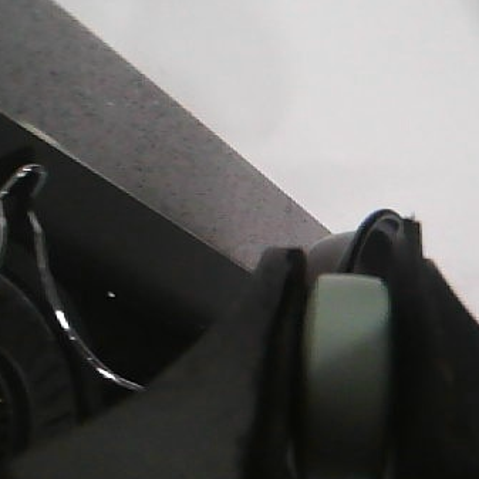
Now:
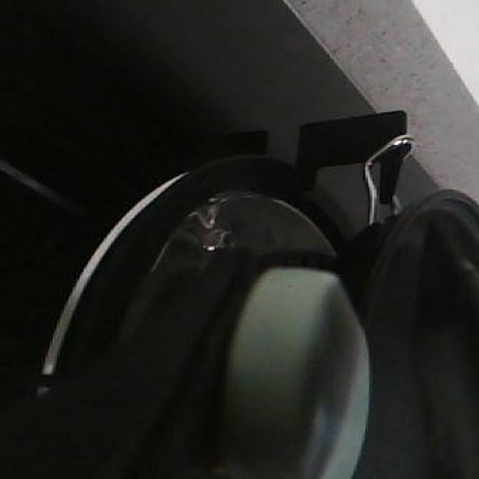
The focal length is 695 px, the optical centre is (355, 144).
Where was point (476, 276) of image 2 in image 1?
on the gripper
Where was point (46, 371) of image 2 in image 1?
out of view
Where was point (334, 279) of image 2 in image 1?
on the gripper
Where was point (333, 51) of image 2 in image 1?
[17, 111]
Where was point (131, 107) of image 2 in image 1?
out of view
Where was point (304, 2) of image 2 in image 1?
out of view
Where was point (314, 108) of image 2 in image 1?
out of view
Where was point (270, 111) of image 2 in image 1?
out of view
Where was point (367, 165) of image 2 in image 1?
out of view
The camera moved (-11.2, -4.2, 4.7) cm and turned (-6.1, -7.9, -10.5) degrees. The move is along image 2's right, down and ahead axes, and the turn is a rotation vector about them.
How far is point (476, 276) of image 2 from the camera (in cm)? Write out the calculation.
Same point in image 1: it moves with the camera, so can't triangulate
Depth ≈ 10.6 cm
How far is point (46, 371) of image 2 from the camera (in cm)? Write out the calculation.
Same point in image 1: out of view, so can't triangulate
Depth ≈ 19.0 cm
